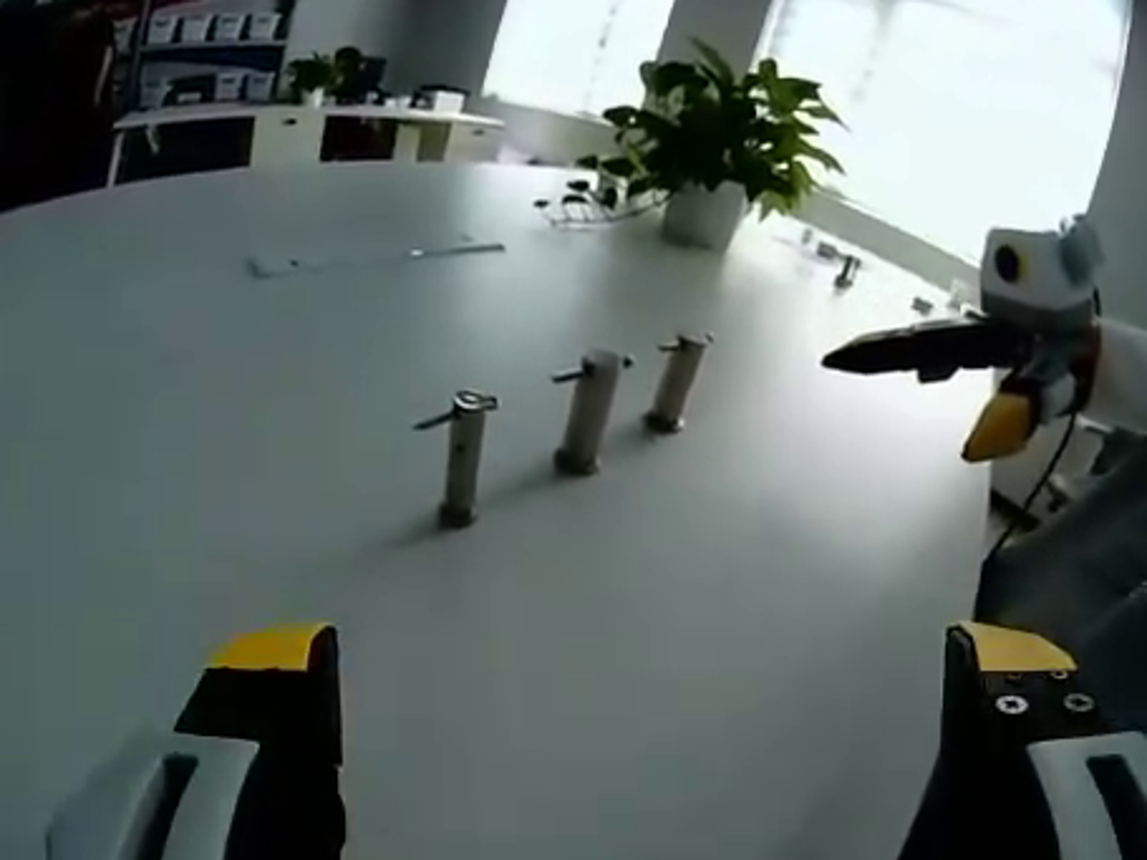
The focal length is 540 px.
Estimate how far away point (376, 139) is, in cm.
332.5
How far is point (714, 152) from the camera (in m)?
0.77
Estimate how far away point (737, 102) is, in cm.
78.2
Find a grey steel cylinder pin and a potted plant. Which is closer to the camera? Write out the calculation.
Grey steel cylinder pin: at (689, 346), depth ≈ 31.9 cm
Potted plant: at (717, 139), depth ≈ 78.1 cm
Comparison: 31.9 < 78.1
Answer: grey steel cylinder pin
